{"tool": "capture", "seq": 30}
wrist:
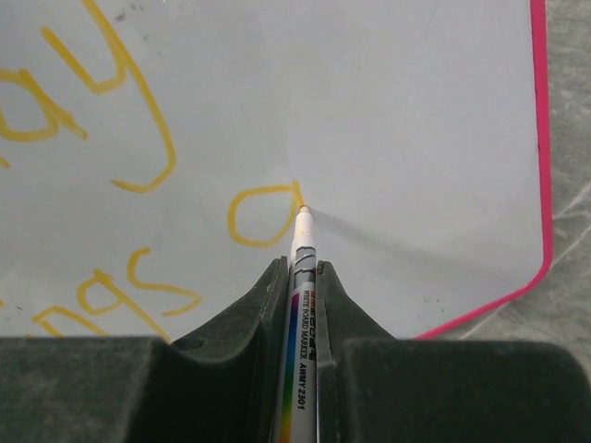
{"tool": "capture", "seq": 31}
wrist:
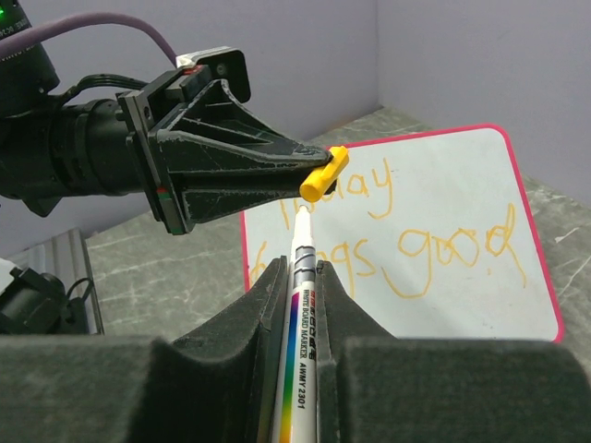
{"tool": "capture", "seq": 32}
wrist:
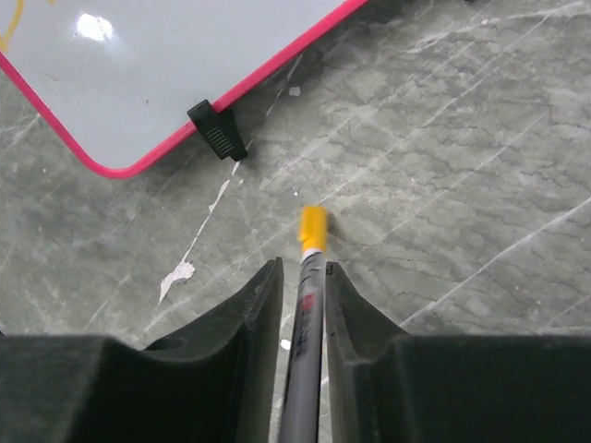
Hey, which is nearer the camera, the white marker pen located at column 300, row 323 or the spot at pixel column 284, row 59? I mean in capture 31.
The white marker pen located at column 300, row 323 is closer to the camera.
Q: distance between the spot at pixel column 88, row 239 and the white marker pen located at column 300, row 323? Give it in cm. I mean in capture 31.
roughly 75.0 centimeters
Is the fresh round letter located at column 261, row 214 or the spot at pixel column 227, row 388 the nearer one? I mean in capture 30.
The spot at pixel column 227, row 388 is the nearer one.
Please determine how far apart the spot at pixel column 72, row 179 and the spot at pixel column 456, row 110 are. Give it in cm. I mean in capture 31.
69.8 centimeters
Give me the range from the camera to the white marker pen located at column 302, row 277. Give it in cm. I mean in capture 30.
Its depth is about 13.3 centimeters.
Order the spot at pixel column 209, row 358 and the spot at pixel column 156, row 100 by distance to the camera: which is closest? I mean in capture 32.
The nearer one is the spot at pixel column 209, row 358.
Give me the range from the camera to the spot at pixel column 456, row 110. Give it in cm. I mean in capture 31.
It's roughly 75.1 centimeters from the lens.
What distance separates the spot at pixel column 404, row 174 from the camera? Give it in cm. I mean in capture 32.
Maybe 20.1 centimeters.
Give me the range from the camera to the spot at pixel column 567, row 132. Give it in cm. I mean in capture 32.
About 17.3 centimeters from the camera.
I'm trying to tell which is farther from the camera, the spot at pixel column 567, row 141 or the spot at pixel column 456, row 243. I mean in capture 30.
I'd go with the spot at pixel column 567, row 141.
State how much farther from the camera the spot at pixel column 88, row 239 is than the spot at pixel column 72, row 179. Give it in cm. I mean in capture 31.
Just about 51.0 centimeters.
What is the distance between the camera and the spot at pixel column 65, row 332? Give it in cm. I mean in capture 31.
The depth is 53.1 centimeters.
